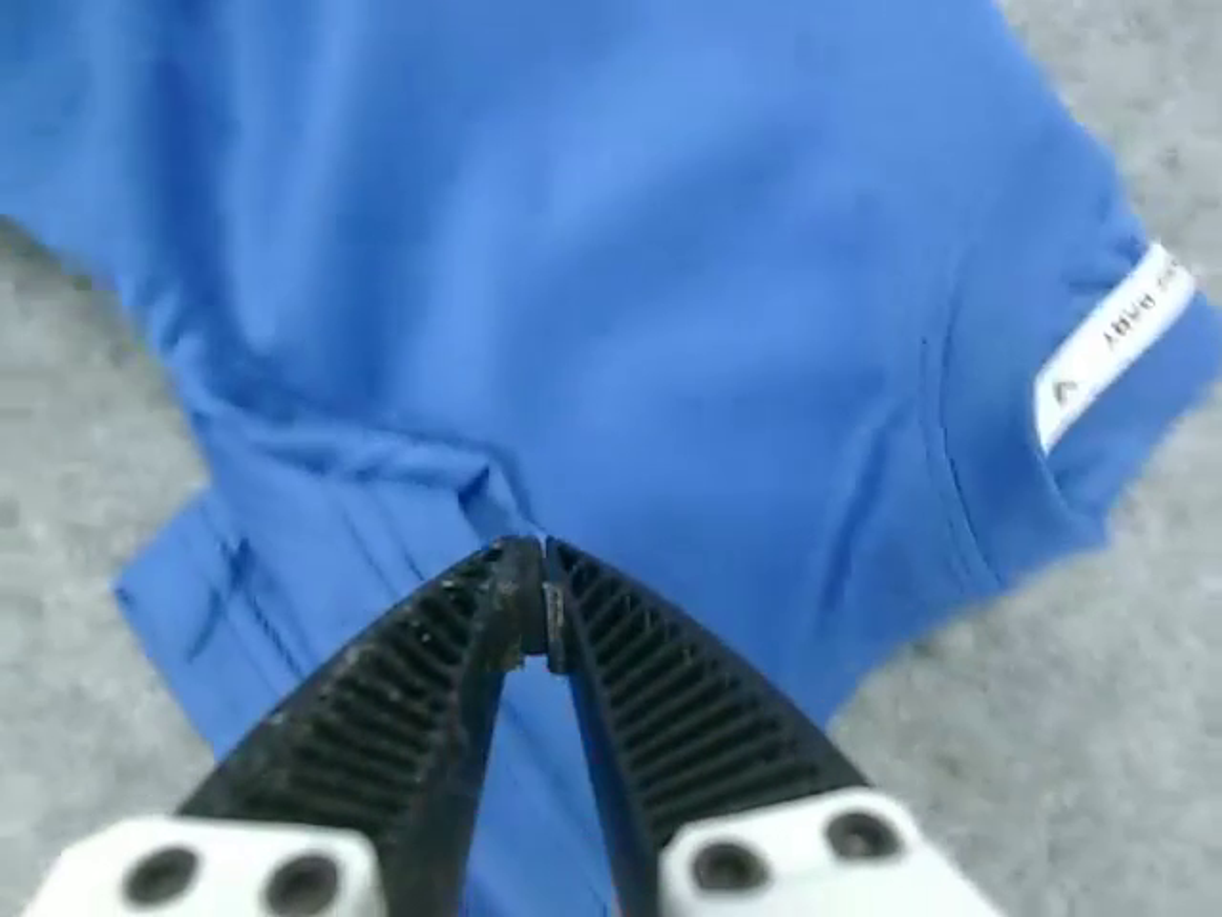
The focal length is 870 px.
Question: Please estimate the real-world length of the collar tag, taking its longest visible dimension.
Answer: approx. 4.7 centimetres

Question: Along the viewing direction, how far away is the collar tag?
Answer: approx. 18.3 centimetres

